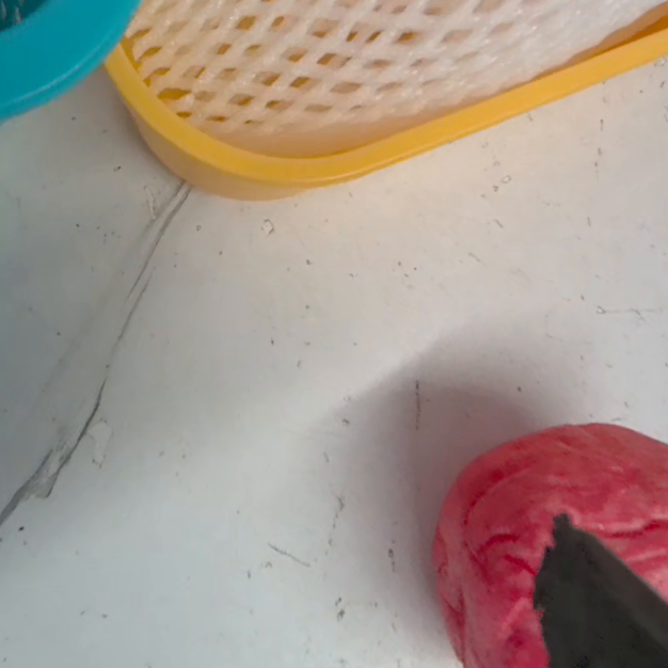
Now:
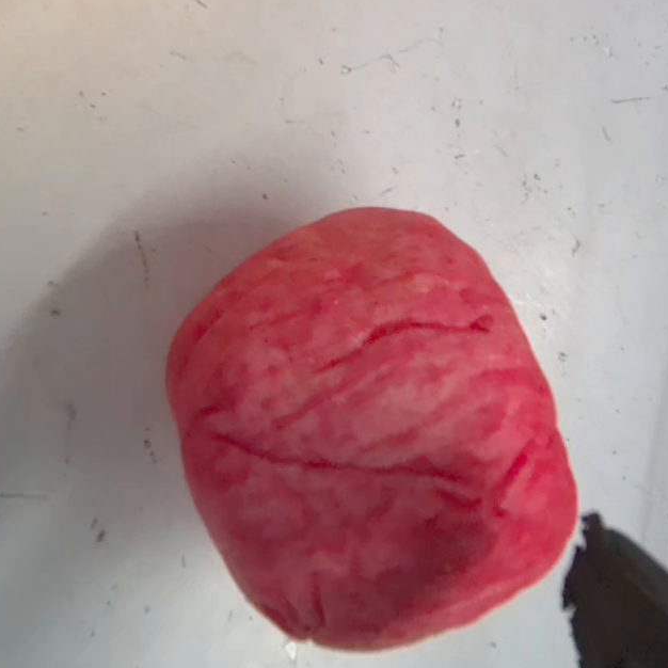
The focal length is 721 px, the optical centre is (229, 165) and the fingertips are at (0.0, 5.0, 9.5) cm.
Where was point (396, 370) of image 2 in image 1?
out of view
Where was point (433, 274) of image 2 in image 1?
out of view
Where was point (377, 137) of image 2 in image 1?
[616, 372]
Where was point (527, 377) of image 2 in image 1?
out of view
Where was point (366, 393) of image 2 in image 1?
[645, 565]
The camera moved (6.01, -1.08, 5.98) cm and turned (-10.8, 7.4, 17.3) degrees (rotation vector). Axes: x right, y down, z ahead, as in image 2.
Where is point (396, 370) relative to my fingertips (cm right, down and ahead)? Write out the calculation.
Same point in image 1: out of view, so can't triangulate
Depth by eye: about 11.1 cm
Right of the camera: about 2.6 cm
Down from the camera: about 3.0 cm
From the fingertips = (right, down, depth) - fingertips = (2.6, 3.0, 11.1) - (0.0, 5.0, 9.5) = (2.6, -2.0, 1.6) cm
Between the fingers? no
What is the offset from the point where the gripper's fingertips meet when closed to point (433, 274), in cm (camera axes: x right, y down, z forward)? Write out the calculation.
Same point in image 1: out of view, so can't triangulate
Depth by eye: about 12.1 cm
Right of the camera = (x - centre x) * depth / focal length = (433 - 229) * 12.1 / 721 = 3.4 cm
Down from the camera = (y - centre y) * depth / focal length = (274 - 165) * 12.1 / 721 = 1.8 cm
From the fingertips = (right, down, depth) - fingertips = (3.4, 1.8, 12.1) - (0.0, 5.0, 9.5) = (3.4, -3.2, 2.6) cm
Between the fingers? no
